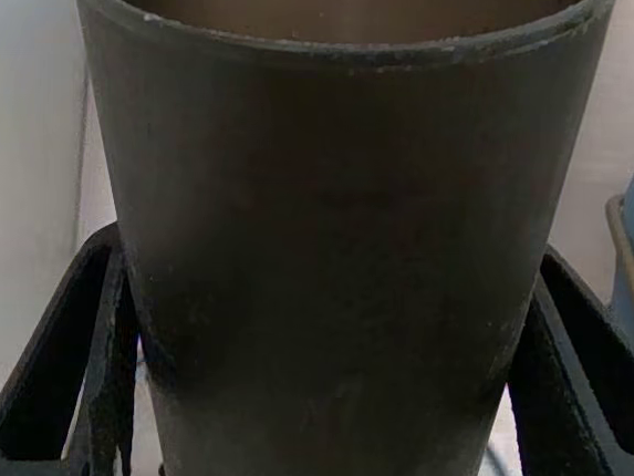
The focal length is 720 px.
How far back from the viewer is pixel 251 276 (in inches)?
3.59

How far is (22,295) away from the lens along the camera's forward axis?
16.5 cm

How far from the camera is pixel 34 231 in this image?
15.8 cm

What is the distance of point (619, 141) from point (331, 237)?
4.071 ft

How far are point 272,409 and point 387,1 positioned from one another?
0.078 metres

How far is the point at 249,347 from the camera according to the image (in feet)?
0.325

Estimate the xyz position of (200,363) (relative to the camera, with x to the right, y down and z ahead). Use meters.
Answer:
(-0.017, 0.019, 0.106)

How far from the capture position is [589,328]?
0.403 feet

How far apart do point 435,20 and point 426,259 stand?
0.062m

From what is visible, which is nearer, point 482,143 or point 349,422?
point 482,143

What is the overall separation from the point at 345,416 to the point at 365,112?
0.048 metres

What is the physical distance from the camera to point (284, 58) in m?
0.073

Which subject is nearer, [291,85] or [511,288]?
[291,85]

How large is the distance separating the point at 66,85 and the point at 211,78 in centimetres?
8.1

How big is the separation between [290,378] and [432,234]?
3.0 centimetres

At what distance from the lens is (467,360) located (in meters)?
0.106

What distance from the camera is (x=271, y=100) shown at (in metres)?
0.076

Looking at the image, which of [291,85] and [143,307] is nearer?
[291,85]

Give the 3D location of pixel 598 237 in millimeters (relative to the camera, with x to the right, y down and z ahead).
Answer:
(478, 1, 1297)

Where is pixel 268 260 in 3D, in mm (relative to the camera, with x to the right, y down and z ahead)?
(-6, 3, 89)

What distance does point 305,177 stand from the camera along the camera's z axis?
8.1cm
